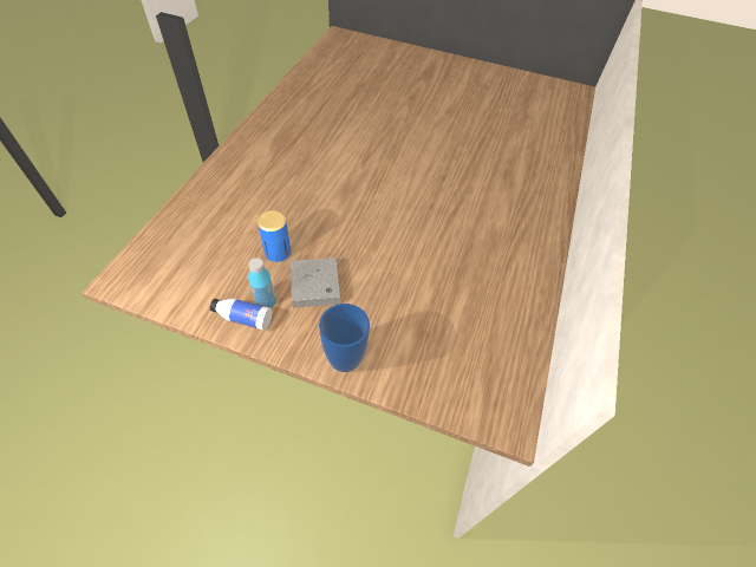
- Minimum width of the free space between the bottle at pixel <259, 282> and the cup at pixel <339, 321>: 16.8 cm
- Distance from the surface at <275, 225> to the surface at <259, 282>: 15.5 cm
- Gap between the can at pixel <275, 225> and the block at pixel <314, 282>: 2.9 cm
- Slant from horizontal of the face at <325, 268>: 1 degree
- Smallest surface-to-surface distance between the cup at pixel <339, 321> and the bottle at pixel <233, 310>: 14.6 cm
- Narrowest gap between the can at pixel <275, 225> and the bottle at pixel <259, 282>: 9.2 cm
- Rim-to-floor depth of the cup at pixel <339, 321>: 13.5 cm
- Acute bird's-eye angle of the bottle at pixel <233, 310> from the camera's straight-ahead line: 78 degrees
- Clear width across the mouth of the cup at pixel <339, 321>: 8.9 cm
